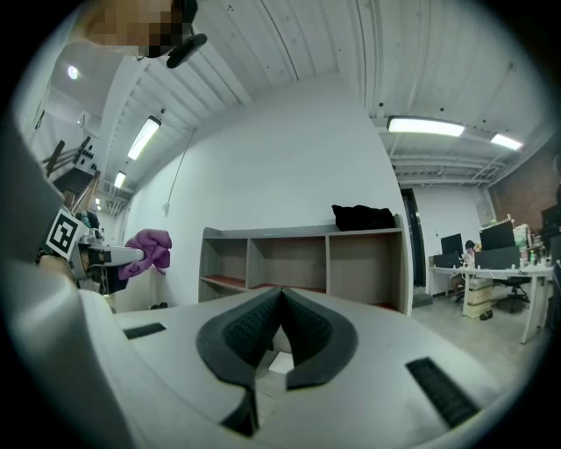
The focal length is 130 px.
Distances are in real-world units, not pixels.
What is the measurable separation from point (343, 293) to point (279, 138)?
0.989m

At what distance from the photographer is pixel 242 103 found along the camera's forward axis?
126.3 cm

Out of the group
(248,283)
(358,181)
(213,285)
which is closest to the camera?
(248,283)

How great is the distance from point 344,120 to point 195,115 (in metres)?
2.065

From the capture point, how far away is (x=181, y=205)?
44.29 inches

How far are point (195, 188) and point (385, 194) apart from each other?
4.572 feet

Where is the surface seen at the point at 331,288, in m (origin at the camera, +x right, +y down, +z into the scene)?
(0.214, 0.280, 0.495)

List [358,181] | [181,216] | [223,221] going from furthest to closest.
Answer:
[181,216] > [223,221] > [358,181]

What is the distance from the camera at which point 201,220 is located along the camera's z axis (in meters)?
0.929

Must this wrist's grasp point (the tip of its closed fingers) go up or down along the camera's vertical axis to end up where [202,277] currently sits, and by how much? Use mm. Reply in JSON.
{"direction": "down", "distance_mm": 246}

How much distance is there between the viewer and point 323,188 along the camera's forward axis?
2.062ft

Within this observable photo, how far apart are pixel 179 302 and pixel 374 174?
1615 mm

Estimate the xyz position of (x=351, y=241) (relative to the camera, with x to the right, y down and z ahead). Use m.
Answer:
(0.302, 0.088, 0.514)

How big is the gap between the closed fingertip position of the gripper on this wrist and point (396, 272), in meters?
0.527

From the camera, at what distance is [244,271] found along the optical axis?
0.664 meters

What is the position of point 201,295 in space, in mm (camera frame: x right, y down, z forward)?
(-421, 400, 585)

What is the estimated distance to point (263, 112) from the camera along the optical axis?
1020mm

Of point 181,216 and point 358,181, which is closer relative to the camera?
point 358,181

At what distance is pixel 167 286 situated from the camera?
944 millimetres

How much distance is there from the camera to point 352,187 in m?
0.574

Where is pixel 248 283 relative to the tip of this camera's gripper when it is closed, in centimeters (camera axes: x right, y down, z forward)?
(-12.2, 20.2, 39.2)

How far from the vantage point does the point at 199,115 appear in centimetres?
146.5

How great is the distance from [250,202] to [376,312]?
78.1 centimetres

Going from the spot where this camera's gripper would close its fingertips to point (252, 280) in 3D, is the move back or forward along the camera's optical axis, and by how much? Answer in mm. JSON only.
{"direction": "forward", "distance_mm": 416}

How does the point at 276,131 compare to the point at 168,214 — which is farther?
the point at 168,214

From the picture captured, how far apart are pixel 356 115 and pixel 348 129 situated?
6.48 inches

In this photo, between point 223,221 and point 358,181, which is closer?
point 358,181
